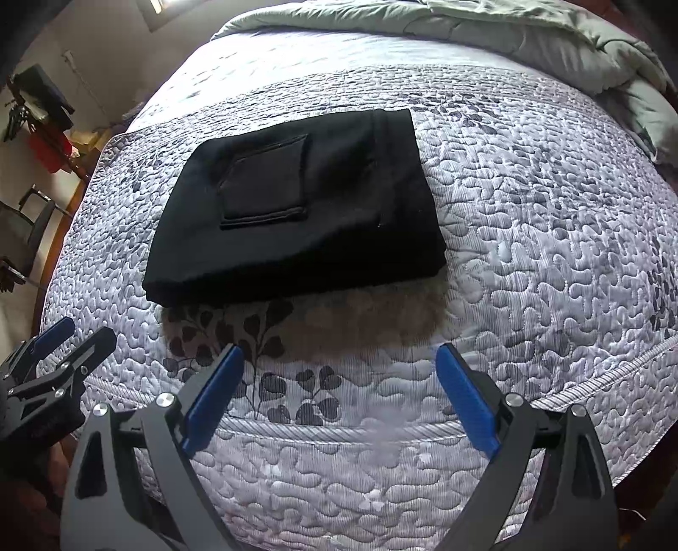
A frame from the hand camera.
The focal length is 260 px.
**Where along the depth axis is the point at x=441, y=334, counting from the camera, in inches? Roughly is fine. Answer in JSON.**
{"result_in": 8}

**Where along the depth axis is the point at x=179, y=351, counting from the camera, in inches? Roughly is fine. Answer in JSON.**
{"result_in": 9}

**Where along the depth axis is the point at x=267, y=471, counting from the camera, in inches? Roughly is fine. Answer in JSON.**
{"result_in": 7}

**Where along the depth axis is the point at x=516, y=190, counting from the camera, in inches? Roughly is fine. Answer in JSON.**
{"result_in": 9}

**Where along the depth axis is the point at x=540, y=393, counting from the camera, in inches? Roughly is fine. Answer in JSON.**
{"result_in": 6}

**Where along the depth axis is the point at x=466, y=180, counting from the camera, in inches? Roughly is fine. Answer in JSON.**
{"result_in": 10}

